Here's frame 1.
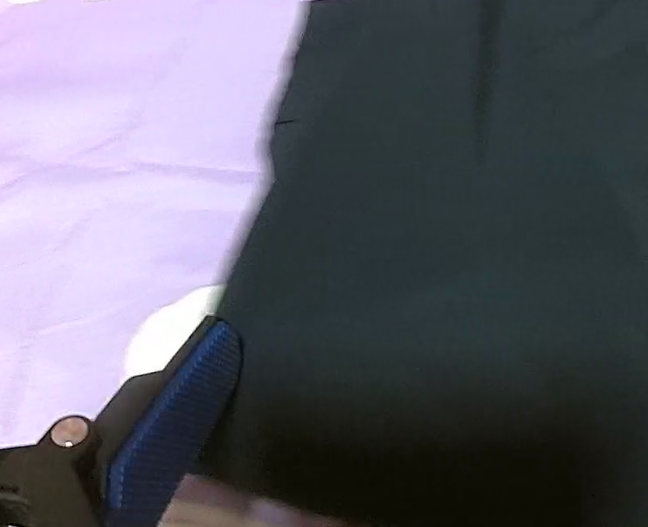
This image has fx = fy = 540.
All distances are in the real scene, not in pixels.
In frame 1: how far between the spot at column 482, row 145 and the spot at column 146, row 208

That's roughly 12 centimetres.

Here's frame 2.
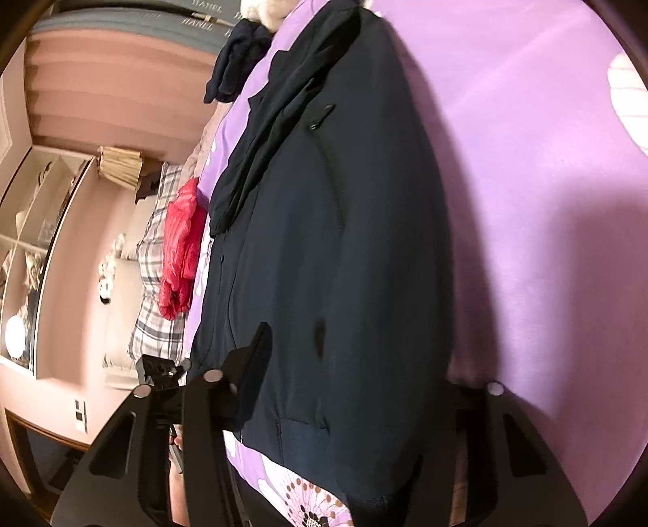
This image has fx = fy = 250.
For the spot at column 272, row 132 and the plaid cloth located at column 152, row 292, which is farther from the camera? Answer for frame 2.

The plaid cloth located at column 152, row 292, I'd say.

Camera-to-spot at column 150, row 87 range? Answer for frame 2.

Around 96 centimetres.

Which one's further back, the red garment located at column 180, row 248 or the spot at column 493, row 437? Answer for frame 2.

I think the red garment located at column 180, row 248.

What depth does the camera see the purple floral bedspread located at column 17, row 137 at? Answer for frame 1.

Approximately 22 centimetres.

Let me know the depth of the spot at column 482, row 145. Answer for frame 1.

Estimated at 15 centimetres.

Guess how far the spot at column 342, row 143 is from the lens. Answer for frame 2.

Estimated at 15 centimetres.

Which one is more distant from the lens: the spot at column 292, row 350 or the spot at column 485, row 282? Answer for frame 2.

The spot at column 292, row 350 lies farther out.

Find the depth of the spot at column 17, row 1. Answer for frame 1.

30 centimetres or so.

